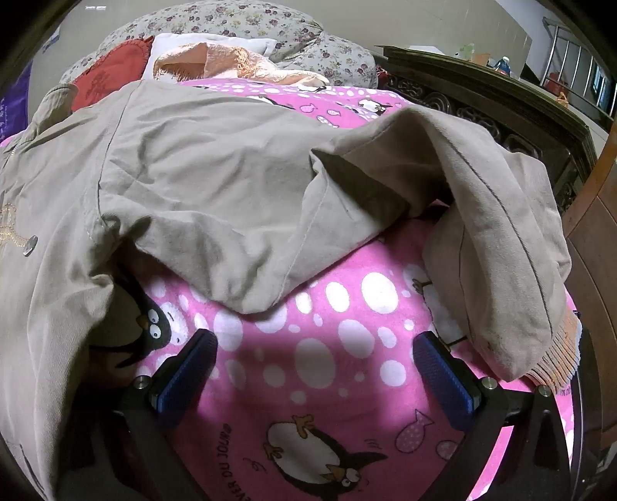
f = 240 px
Distance from camera: which is greater, the surface at (380,200) or the surface at (351,89)? Reply in plain English.
Answer:
The surface at (351,89), by depth.
Tell me the distance from the viewpoint to the surface at (191,147). Reply in plain English.
Answer:
It's about 110 millimeters away.
Distance between the surface at (209,352) and the surface at (351,89) please
Reply in plain English.
Answer:
Around 425 millimeters.
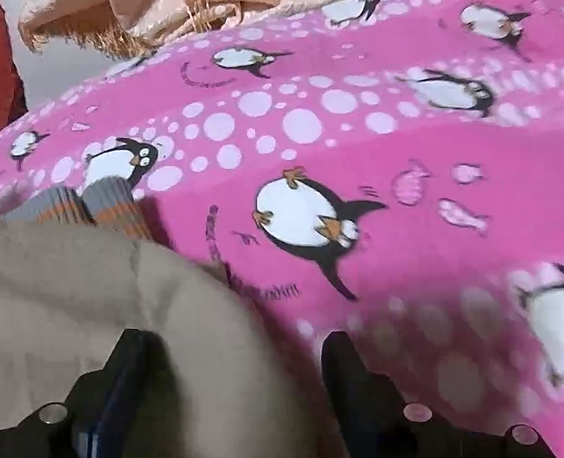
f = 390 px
Distance from camera: which is greater, the surface at (436,419) or the surface at (343,143)? Reply in plain English.
Answer:
The surface at (343,143), by depth.
Tell me the distance from the viewpoint to the surface at (362,181). Reply in plain English.
Answer:
It's about 161 millimeters away.
Distance between the surface at (343,143) and the surface at (362,181) please
Reply in plain English.
Answer:
Around 22 millimeters.
